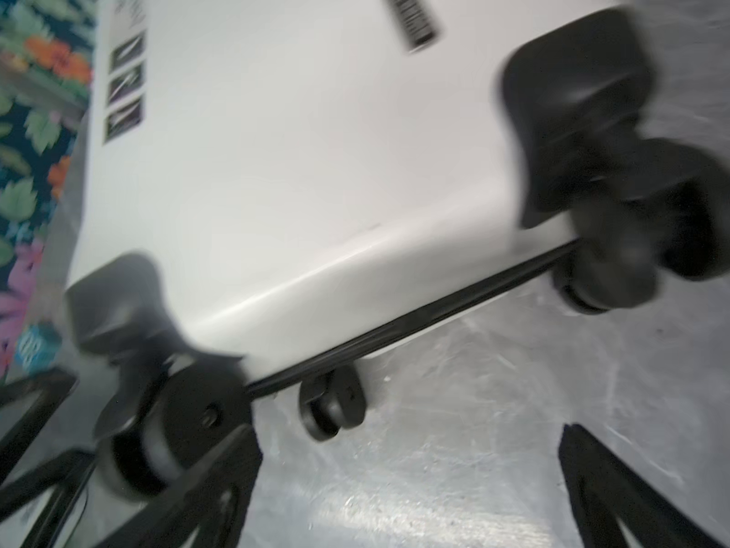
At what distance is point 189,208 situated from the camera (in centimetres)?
16.5

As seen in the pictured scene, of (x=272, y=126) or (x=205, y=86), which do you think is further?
(x=205, y=86)

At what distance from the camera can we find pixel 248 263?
0.477 feet

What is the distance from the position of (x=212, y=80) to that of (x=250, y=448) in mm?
184

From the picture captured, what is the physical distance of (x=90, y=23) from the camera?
61.0 centimetres

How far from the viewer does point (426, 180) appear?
0.422 ft

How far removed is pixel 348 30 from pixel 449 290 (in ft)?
0.472

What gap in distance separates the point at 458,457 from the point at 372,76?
0.297m

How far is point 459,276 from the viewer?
0.531 ft

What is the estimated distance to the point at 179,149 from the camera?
0.585 feet

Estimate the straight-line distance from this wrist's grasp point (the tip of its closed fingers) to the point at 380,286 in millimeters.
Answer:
70

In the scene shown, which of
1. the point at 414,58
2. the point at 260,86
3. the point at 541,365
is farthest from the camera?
the point at 541,365

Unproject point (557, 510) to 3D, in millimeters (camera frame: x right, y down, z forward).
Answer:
(161, 186, 241)

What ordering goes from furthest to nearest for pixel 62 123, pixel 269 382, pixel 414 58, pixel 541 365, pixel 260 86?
pixel 62 123 > pixel 541 365 > pixel 269 382 > pixel 260 86 > pixel 414 58

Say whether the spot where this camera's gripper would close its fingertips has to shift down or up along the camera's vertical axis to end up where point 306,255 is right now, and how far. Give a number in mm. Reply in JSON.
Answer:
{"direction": "up", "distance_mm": 56}

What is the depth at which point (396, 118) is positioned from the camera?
14.1 cm

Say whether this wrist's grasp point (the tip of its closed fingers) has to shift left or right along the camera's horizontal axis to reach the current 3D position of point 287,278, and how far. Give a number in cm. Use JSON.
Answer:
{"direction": "left", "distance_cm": 4.4}

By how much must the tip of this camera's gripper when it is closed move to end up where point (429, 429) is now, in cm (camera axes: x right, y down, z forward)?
(5.3, 9.4, 20.3)

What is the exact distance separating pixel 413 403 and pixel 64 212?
0.733 meters

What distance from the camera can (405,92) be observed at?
0.143 metres

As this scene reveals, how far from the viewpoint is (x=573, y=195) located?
0.132m

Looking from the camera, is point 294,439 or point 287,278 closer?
point 287,278

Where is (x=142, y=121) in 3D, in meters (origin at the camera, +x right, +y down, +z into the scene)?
(-0.128, -0.084, 0.196)

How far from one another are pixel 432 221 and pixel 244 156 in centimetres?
10.1

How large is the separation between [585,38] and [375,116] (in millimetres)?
93

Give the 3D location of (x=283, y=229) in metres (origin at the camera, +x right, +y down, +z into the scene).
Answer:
(-0.035, -0.019, 0.144)

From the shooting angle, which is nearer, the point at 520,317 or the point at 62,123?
the point at 520,317
